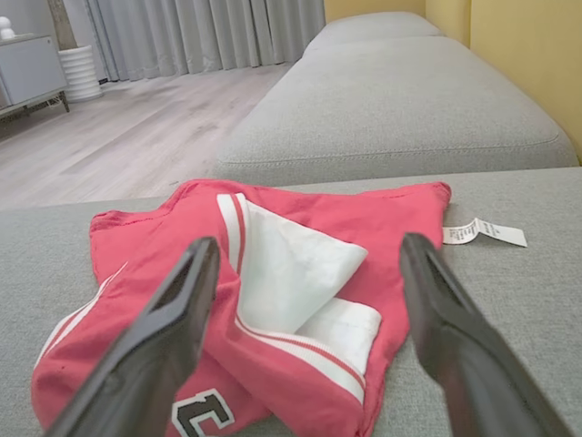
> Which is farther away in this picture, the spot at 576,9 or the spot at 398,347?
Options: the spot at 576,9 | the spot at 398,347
the spot at 576,9
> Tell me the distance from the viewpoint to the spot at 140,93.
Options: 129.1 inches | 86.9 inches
129.1 inches
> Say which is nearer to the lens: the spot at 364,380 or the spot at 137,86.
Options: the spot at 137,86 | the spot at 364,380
the spot at 364,380
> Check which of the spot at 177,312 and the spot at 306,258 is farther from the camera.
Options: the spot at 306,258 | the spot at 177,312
the spot at 306,258
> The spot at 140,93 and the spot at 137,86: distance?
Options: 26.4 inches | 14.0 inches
14.0 inches
